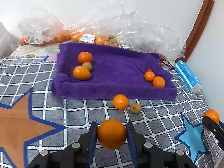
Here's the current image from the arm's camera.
Hey, how wide's the small greenish fruit @ (135,108)? In inches, please. Round it.
Answer:
1
Find the distance between the small greenish fruit @ (135,108) and the camera. In inches, please. Round it.
Answer:
9
